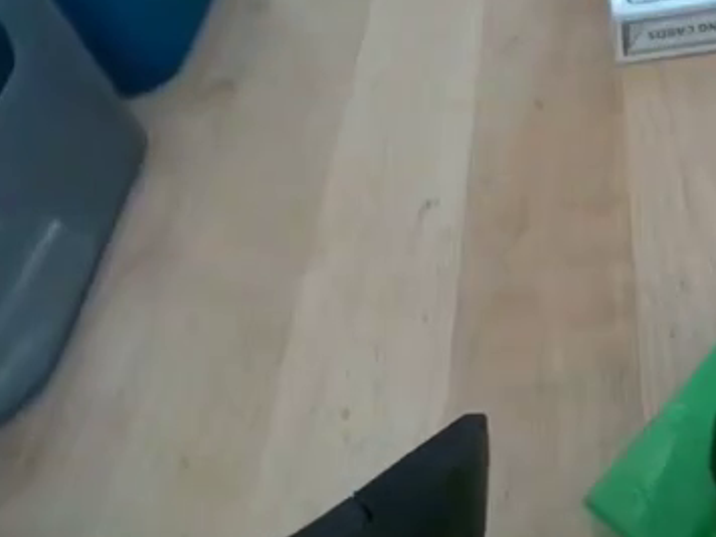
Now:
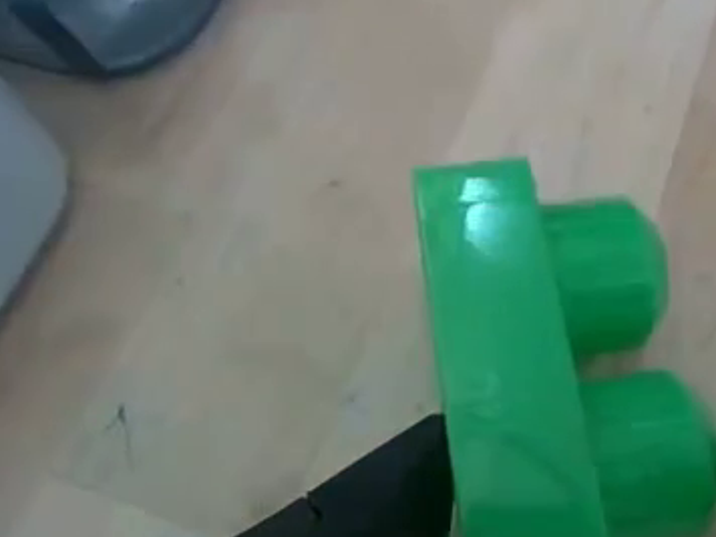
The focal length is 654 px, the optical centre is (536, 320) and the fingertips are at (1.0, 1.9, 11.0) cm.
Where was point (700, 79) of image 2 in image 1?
[462, 276]
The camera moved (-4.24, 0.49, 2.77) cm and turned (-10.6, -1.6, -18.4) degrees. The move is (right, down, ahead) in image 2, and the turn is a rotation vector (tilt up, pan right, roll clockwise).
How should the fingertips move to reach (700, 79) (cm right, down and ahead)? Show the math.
Same point in image 1: (462, 276)
Lens distortion: small
Corrected for the turn = (462, 276) rotated by (10.6, 1.6, 18.4) degrees = (516, 135)
Disparity in x = 516 − 700 = -184 px
Pixels from centre = 516 − 536 = -20 px
Depth = (focal length × move right − pixels from centre × move ahead) ÷ disparity = (654 × (-4.24) − (-20) × 2.77) ÷ (-184) = (-2772.96 − (-55.4)) ÷ (-184) = -2717.56 ÷ (-184) = 14.8 cm
Right of the camera = (x − centre x) × depth ÷ focal length = (700 − 536) × 14.8 ÷ 654 = 3.7 cm
Down from the camera = (y − centre y) × depth ÷ focal length = (79 − 320) × 14.8 ÷ 654 = -5.5 cm
Offset = (right, down, depth) − fingertips = (3.7, -5.5, 14.8) − (1.0, 1.9, 11.0) = (2.7, -7.4, 3.8) cm
Between the fingers? no
